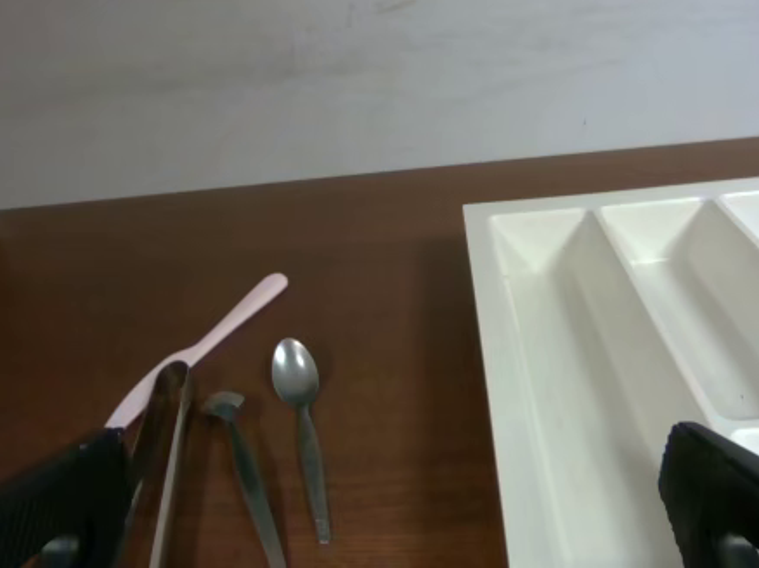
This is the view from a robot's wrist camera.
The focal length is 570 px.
### How deep is the spoon located at <291, 361> relative to the fingertips, in the gripper's pointing direction?
Roughly 20.0 centimetres.

### How deep is the white tray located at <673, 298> relative to the fingertips, in the gripper's pointing direction?
Roughly 26.0 centimetres.

### The white tray, left of the hand or right of it?
Right.

### The spoon located at <291, 361>, left or right of the fingertips, and how much?
Left by 6.4 centimetres.

